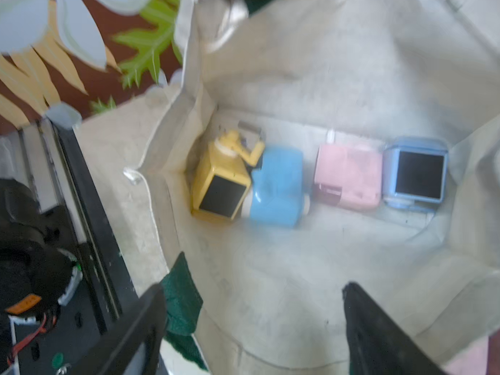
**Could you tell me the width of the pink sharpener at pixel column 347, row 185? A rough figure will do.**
3 inches

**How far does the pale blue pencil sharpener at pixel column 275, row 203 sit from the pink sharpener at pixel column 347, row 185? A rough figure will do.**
4 inches

